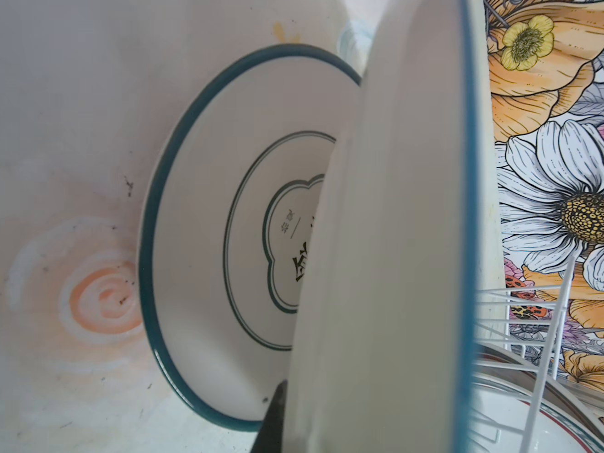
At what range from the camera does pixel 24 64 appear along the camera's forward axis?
3.67 inches

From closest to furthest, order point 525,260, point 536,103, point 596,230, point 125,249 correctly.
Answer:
point 125,249, point 536,103, point 596,230, point 525,260

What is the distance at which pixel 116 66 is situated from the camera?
109 mm

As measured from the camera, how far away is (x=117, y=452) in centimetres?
12.4

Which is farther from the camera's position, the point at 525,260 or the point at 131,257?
the point at 525,260

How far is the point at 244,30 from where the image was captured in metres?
0.141

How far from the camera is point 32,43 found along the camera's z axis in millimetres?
94

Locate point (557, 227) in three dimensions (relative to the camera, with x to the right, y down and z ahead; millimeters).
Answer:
(449, 2, 520)

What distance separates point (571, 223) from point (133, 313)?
25.40 inches

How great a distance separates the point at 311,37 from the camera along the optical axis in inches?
6.70

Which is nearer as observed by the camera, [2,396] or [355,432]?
[355,432]

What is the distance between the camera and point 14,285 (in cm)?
9.7

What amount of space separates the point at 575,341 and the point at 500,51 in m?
0.654

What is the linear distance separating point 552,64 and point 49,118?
20.25 inches

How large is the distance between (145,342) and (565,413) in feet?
0.944

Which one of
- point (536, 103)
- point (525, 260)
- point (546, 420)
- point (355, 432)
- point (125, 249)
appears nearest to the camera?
point (355, 432)

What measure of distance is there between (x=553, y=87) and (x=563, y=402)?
0.371 m

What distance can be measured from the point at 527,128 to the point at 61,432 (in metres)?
0.574

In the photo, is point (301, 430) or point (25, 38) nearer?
point (301, 430)

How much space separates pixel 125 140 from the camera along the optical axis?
0.113 meters

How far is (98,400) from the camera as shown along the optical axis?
117 mm

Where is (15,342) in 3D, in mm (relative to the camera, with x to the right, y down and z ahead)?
(-88, 33, 99)

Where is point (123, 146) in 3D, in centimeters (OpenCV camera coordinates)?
(-6.3, -2.7, 11.3)
